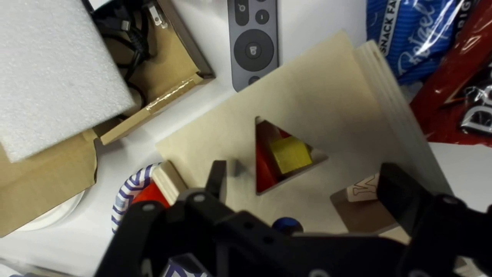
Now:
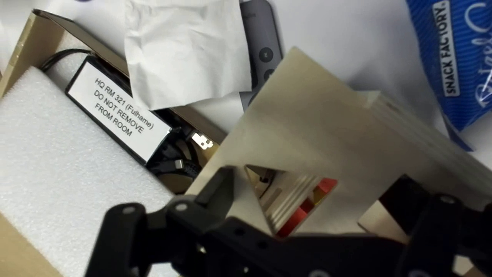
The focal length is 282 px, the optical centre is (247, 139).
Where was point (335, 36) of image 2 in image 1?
out of view
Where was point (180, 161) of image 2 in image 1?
[127, 22]
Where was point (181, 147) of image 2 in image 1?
[135, 16]
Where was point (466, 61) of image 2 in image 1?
[404, 22]
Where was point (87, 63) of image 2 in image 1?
out of view
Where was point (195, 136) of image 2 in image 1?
[152, 8]
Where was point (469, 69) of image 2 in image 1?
[403, 31]
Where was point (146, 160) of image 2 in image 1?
[94, 8]
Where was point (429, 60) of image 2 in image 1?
[374, 13]
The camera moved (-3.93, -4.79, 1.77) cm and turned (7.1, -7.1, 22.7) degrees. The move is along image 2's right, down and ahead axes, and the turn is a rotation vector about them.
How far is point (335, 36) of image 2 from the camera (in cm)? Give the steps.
In image 1: out of view, so can't triangulate
Depth by eye ~ 25.2 cm
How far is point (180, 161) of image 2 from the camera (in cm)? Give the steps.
In image 1: (127, 22)
Lens distortion: small
Corrected for the turn = (127, 22) rotated by (-7.1, 7.1, -22.7) degrees = (143, 109)
Shift in y = 109 - 161 = -52 px
Pixels from centre = 109 - 139 = -30 px
Depth = (focal length * move down - pixels from centre * move ahead) / shift = (282 * (-4.79) - (-30) * 1.77) / (-52) = (-1350.78 - (-53.1)) / (-52) = -1297.68 / (-52) = 25.0 cm
